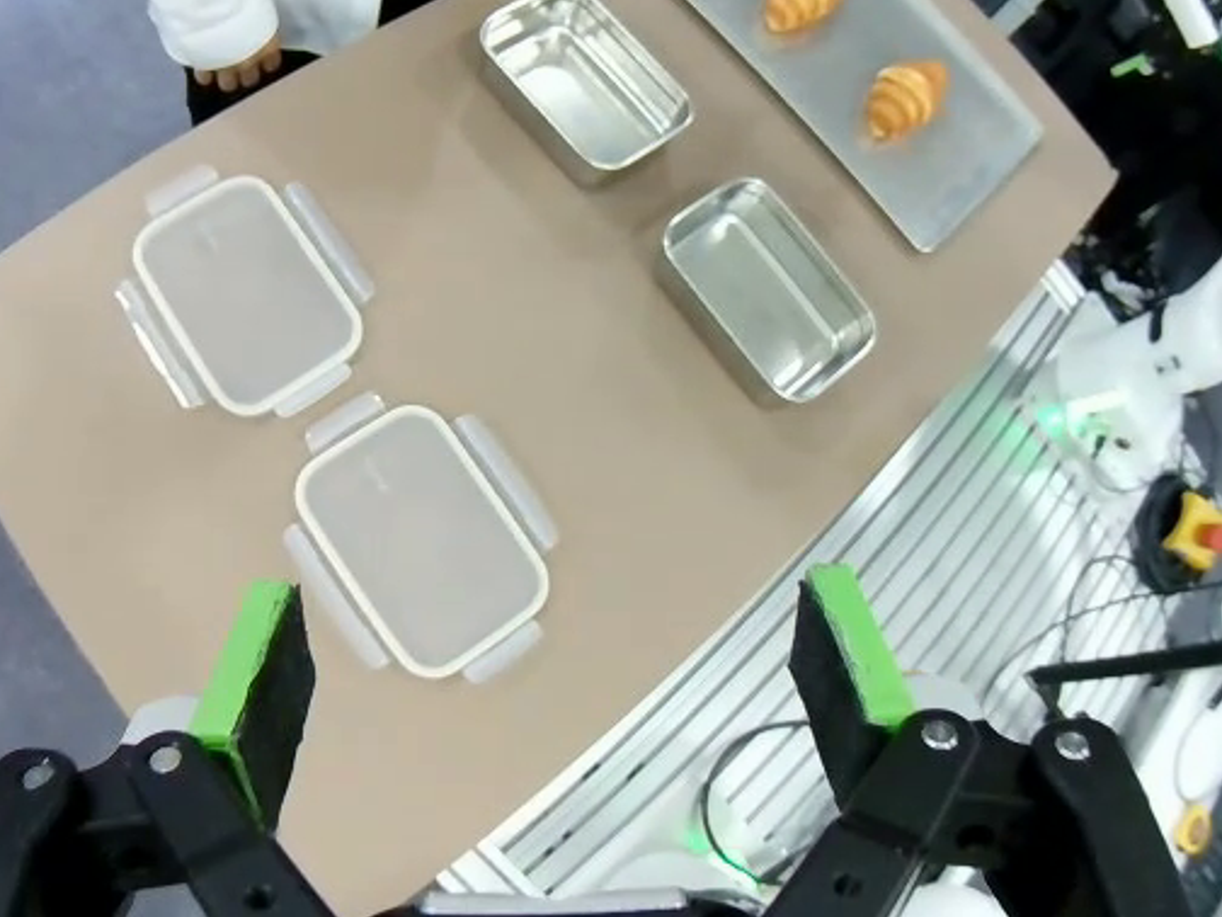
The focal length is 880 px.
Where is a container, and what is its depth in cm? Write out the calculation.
Location: (570, 71)
Edge pixels: (513, 4), (647, 157)
Size in pixels = √((647 - 513)² + (157 - 4)²) = 203 px
Real size ≈ 18.7 cm
Distance from the camera = focal length · real size / size in pixels = 880 · 18.7 / 203 = 81.1 cm
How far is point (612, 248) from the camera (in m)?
0.75
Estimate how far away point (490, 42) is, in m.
0.74
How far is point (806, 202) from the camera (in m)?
0.82
